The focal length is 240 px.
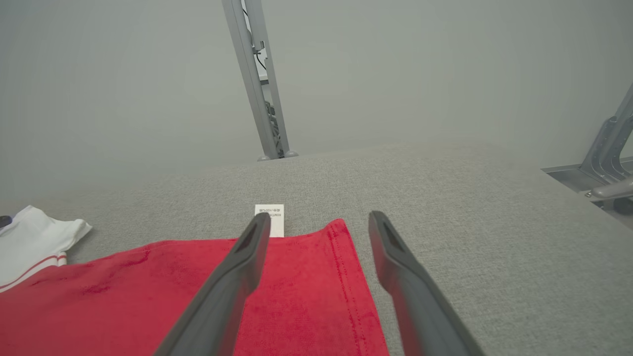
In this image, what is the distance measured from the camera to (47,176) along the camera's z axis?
64.2cm

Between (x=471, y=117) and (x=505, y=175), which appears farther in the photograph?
(x=471, y=117)

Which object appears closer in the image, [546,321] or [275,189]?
[546,321]

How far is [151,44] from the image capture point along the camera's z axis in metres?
0.50

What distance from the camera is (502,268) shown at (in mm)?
176

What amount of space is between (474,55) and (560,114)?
13.02 inches

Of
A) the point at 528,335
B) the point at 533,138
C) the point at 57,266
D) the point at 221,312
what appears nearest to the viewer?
the point at 221,312

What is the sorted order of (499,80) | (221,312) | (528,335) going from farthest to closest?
(499,80), (528,335), (221,312)

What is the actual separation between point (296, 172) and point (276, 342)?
0.22m

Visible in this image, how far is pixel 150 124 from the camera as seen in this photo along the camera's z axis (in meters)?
0.59

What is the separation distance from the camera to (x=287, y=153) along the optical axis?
669 millimetres

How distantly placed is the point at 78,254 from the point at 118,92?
48.8 centimetres

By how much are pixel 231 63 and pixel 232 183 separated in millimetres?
361

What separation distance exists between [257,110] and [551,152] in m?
0.86

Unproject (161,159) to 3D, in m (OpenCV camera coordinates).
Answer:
(-0.412, -0.102, 0.648)

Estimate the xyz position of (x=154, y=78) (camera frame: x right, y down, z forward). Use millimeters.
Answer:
(-361, -267, 535)

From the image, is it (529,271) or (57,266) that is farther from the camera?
(57,266)

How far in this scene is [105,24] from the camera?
0.47 m

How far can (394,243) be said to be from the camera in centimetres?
8.9

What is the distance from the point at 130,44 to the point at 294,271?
615 millimetres

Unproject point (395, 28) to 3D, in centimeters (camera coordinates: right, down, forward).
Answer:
(16.9, -36.1, 51.1)

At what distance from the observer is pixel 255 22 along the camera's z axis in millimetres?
498

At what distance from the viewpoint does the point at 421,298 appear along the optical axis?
2.60 inches
